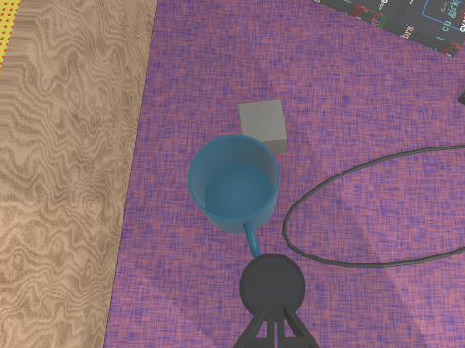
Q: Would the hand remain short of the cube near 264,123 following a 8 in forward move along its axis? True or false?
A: true
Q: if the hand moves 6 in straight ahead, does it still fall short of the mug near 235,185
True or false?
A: true
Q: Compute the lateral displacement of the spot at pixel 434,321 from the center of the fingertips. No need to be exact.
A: I'd say 7 in right.
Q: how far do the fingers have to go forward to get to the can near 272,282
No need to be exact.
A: Around 5 in to go.
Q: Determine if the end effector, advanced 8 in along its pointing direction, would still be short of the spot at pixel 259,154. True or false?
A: true
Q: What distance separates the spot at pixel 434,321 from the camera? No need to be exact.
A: That's 16 in.
